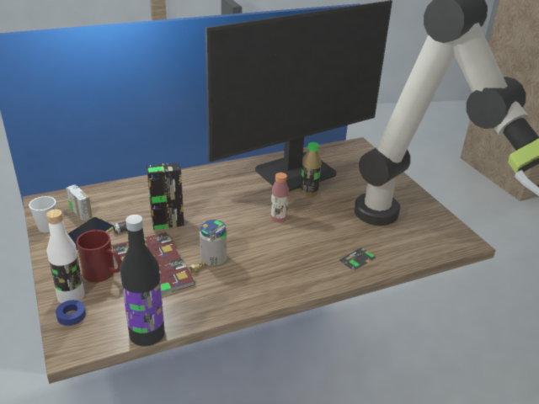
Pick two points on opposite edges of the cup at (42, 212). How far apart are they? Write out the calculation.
Physical size ~ 9.4 cm
Edge pixels: (42, 196), (42, 231)
Size in the image = 231 - 196 = 35 px
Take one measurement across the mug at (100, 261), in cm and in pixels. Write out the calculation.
Physical size ~ 12.3 cm
Edge pixels: (95, 229), (104, 280)
Size in the image = sqrt((104 - 95)**2 + (280 - 229)**2) = 52 px
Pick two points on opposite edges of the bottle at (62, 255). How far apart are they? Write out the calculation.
Physical size ~ 5.8 cm
Edge pixels: (48, 258), (76, 253)
Size in the image = sqrt((76 - 48)**2 + (258 - 253)**2) = 28 px
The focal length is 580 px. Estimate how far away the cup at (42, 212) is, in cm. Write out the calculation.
Depth = focal length * physical size / size in the image = 580 * 9.4 / 35 = 155.8 cm
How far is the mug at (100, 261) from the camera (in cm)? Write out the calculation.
Depth = focal length * physical size / size in the image = 580 * 12.3 / 52 = 137.2 cm
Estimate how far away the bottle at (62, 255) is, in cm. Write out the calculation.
Depth = focal length * physical size / size in the image = 580 * 5.8 / 28 = 120.1 cm
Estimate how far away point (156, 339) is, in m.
1.22
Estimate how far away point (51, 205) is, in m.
1.54
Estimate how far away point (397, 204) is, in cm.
163.8
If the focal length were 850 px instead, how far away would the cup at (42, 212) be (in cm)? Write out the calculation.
Depth = focal length * physical size / size in the image = 850 * 9.4 / 35 = 228.3 cm
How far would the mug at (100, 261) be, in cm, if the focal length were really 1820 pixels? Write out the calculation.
Depth = focal length * physical size / size in the image = 1820 * 12.3 / 52 = 430.5 cm
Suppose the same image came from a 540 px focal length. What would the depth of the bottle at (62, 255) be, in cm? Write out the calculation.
Depth = focal length * physical size / size in the image = 540 * 5.8 / 28 = 111.9 cm
